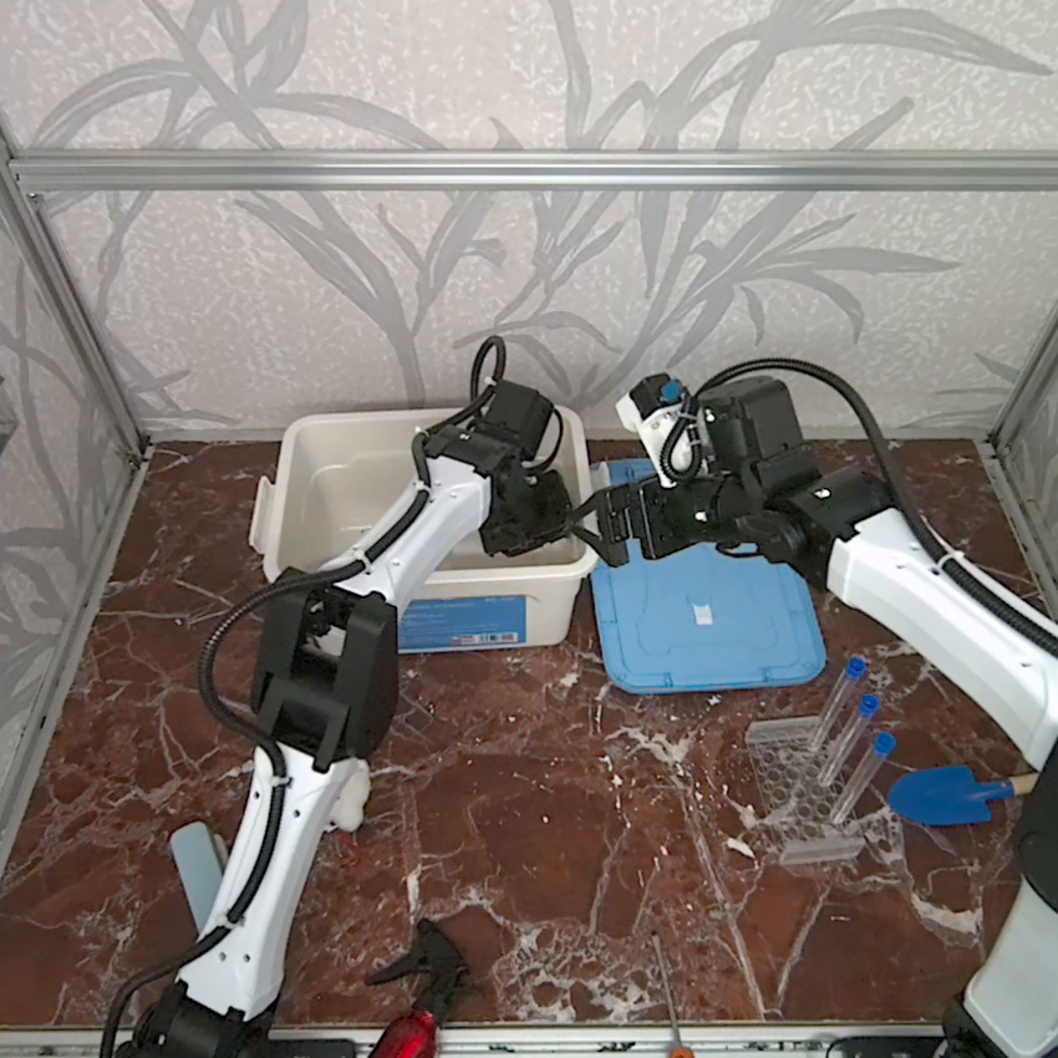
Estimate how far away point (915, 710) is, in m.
0.983
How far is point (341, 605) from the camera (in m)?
0.661
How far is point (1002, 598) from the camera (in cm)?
53.7
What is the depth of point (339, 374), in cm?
120.7
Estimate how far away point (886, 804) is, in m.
0.914
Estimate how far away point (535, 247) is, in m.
1.067
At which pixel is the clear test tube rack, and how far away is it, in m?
(792, 802), 0.915 m
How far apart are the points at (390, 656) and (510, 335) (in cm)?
61.5
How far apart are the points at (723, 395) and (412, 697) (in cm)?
50.4
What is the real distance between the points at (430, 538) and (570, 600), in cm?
28.2
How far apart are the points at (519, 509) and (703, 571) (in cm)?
29.6
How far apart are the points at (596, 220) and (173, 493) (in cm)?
63.2
